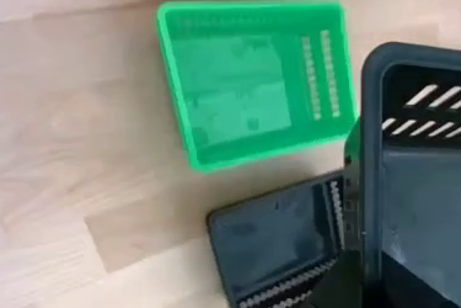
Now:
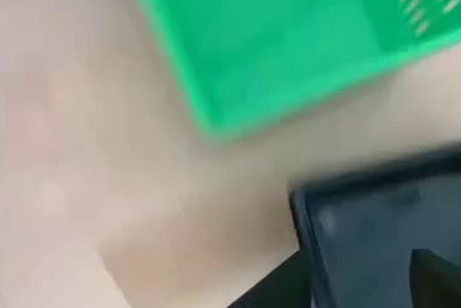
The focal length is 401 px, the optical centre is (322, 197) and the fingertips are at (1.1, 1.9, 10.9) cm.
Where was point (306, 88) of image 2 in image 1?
[252, 157]
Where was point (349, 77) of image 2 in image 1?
[276, 153]
